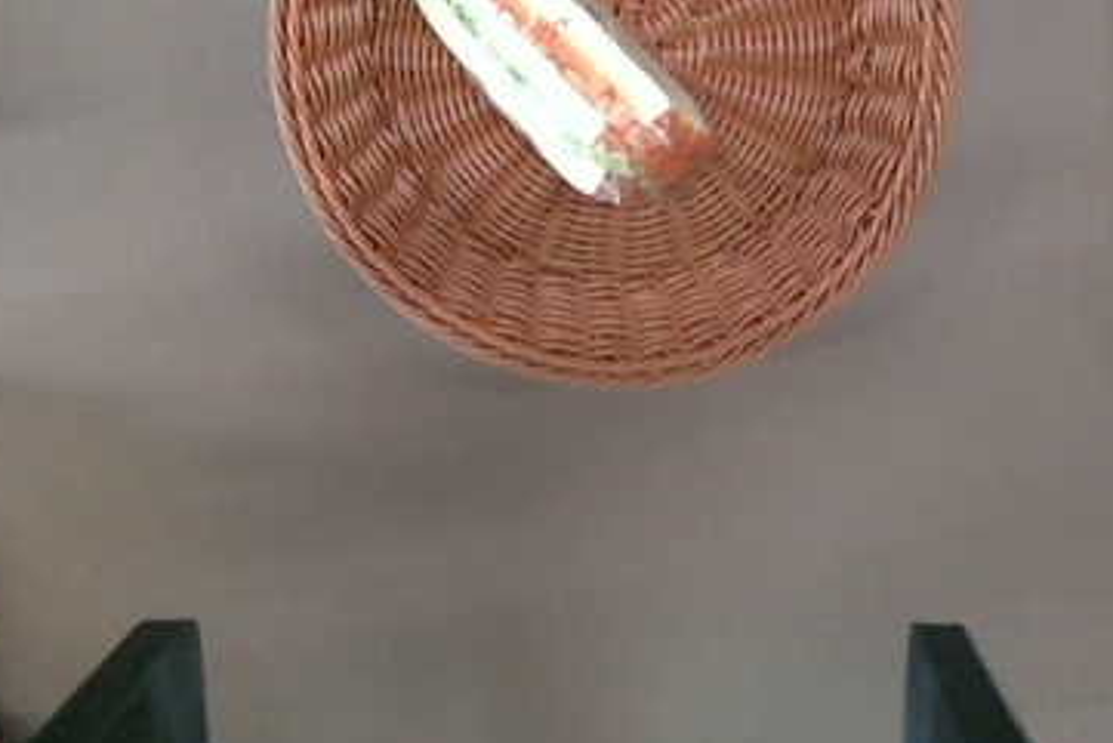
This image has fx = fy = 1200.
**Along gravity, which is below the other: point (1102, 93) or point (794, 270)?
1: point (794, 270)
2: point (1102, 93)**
2

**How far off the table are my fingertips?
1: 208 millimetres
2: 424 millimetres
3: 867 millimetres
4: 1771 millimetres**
2

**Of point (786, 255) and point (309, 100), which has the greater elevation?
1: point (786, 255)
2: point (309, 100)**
2

